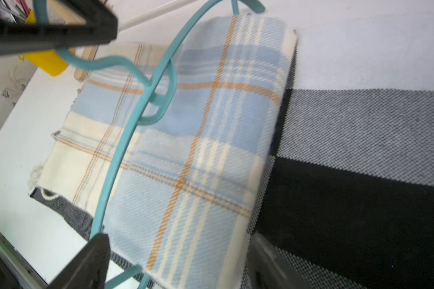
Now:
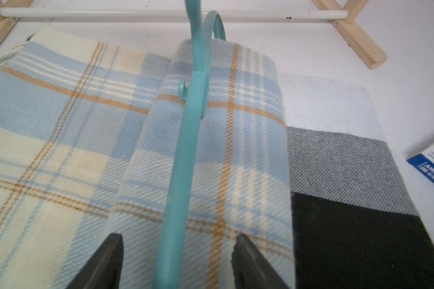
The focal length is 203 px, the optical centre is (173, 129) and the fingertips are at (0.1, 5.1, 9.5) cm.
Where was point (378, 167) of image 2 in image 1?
[427, 129]
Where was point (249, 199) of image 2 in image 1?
[209, 164]
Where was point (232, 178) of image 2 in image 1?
[198, 148]
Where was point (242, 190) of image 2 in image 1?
[205, 157]
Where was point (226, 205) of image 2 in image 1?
[191, 168]
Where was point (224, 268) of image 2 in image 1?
[176, 209]
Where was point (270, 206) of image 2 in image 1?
[226, 171]
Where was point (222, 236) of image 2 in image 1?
[180, 189]
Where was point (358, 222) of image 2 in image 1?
[361, 191]
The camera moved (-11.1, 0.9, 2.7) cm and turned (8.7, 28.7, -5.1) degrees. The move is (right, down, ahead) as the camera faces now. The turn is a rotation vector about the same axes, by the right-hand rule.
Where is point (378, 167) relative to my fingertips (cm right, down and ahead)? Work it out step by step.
Same point in image 1: (427, 129)
Lens distortion: small
Without the rotation = (427, 129) rotated by (-8.7, -28.7, 5.1) degrees = (258, 167)
Parallax in x = 258 - 378 = -120 px
Pixels from centre = 258 - 173 = 85 px
Depth = (focal length · move right - pixels from centre · move ahead) / parallax = (203 · (-11.1) - 85 · 2.7) / (-120) = (-2253.3 - 229.5) / (-120) = -2482.8 / (-120) = 20.7 cm
Right of the camera ≈ 21.0 cm
Down from the camera ≈ 3.6 cm
Offset = (right, down, depth) - fingertips = (21.0, 3.6, 20.7) - (0.1, 5.1, 9.5) = (20.9, -1.5, 11.2) cm
If I closed now, would that point be between the fingertips? no
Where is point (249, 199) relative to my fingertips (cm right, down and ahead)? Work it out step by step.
Same point in image 1: (209, 164)
Lens distortion: small
Without the rotation = (209, 164) rotated by (-8.7, -28.7, 5.1) degrees = (99, 198)
Parallax in x = 99 - 249 = -150 px
Pixels from centre = 99 - 173 = -74 px
Depth = (focal length · move right - pixels from centre · move ahead) / parallax = (203 · (-11.1) - (-74) · 2.7) / (-150) = (-2253.3 - (-199.8)) / (-150) = -2053.5 / (-150) = 13.7 cm
Right of the camera ≈ 5.1 cm
Down from the camera ≈ 4.4 cm
Offset = (right, down, depth) - fingertips = (5.1, 4.4, 13.7) - (0.1, 5.1, 9.5) = (5.0, -0.7, 4.2) cm
If I closed now, would that point be between the fingertips? no
